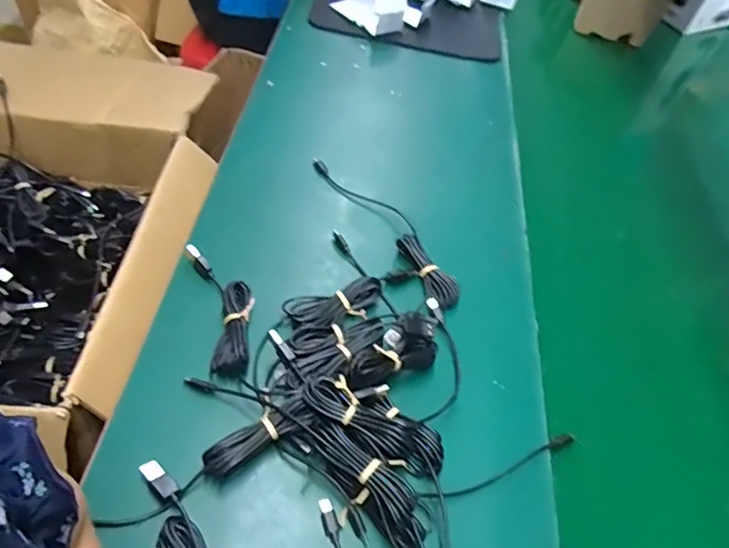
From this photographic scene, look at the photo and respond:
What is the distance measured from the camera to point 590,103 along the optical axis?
106.6 cm

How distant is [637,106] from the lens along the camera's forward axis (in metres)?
1.086

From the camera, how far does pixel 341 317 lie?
0.491 meters

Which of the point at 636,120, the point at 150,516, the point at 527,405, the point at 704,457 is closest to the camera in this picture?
the point at 150,516

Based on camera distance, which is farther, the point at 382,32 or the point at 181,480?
the point at 382,32

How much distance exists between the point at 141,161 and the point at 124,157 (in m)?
0.021

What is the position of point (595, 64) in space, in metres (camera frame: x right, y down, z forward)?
(0.427, -0.388, 1.019)

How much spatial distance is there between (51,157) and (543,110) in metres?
0.875

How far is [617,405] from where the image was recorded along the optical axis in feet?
2.495

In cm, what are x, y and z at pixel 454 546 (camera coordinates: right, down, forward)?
(6.5, 19.5, 38.7)

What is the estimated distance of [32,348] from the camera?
599 mm

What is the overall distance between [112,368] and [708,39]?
1.176 meters

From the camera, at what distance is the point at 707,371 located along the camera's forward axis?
27.67 inches

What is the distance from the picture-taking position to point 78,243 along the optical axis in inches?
25.49

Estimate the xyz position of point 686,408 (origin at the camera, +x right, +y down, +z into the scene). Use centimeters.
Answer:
(41.9, 17.6, 70.7)

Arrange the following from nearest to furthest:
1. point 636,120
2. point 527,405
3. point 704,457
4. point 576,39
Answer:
point 527,405 → point 704,457 → point 576,39 → point 636,120

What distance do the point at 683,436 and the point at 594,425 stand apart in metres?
0.114

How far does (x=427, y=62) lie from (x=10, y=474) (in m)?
0.734

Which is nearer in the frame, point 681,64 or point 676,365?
point 676,365

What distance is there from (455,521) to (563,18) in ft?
3.174

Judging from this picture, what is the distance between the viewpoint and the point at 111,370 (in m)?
0.427

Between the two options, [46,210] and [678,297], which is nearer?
[46,210]

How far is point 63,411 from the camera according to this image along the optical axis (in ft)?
1.279
